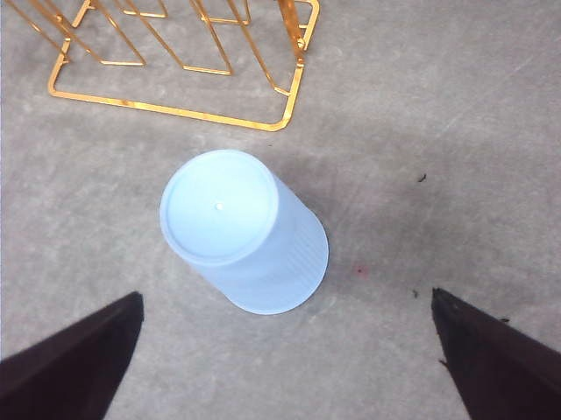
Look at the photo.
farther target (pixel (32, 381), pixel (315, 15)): pixel (315, 15)
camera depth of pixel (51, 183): 13.0 inches
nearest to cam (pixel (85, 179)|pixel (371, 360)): pixel (371, 360)
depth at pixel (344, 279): 10.5 inches
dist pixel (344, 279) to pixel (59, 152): 10.3 inches
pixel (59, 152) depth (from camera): 13.4 inches
